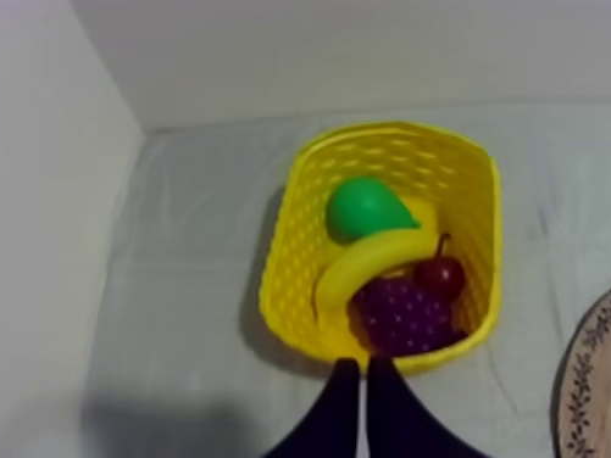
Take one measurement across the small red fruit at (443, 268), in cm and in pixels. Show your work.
Actual span ≈ 3.9 cm
Edges: (432, 259), (464, 285)
Span in pixels = √((464 − 432)² + (285 − 259)²) = 41 px
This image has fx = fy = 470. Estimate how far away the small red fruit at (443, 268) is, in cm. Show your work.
Distance from the camera = focal length × actual span / span in pixels = 470 × 3.9 / 41 = 44.7 cm
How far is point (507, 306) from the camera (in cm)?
45.6
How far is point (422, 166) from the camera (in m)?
0.478
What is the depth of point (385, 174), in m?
0.497
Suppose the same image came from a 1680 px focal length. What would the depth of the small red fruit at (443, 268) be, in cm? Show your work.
Distance from the camera = focal length × actual span / span in pixels = 1680 × 3.9 / 41 = 159.8 cm
